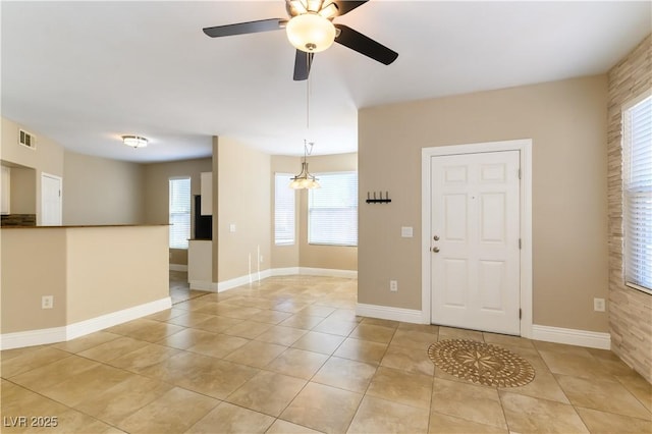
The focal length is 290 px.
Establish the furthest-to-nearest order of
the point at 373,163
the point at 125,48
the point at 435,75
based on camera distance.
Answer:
the point at 373,163
the point at 435,75
the point at 125,48

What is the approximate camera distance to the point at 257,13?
6.79ft

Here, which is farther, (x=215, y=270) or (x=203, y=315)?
(x=215, y=270)

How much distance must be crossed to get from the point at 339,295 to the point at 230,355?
2409 mm

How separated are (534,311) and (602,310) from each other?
582 mm

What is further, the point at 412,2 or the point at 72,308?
the point at 72,308

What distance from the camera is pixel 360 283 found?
3.94 metres

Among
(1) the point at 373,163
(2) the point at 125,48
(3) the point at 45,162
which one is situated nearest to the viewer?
(2) the point at 125,48

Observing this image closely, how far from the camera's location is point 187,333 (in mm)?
3320

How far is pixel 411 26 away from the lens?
7.22 feet

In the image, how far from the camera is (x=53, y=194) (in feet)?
17.9

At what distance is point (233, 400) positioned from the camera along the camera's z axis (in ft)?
6.83

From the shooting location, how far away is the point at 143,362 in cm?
265

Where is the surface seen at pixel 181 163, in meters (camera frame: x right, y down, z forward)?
(-3.68, -1.36, 7.38)

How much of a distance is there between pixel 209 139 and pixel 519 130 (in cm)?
486

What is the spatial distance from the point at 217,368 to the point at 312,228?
435cm

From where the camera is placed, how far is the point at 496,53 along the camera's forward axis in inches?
101

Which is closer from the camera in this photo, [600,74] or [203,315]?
[600,74]

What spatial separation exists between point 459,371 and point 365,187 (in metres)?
2.32

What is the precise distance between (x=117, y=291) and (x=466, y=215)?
4.43 metres

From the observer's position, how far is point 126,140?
202 inches

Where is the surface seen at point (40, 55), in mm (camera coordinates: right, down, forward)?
(-2556, -1444, 2590)

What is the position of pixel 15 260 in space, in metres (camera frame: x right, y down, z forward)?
(-3.21, 0.45, 3.00)
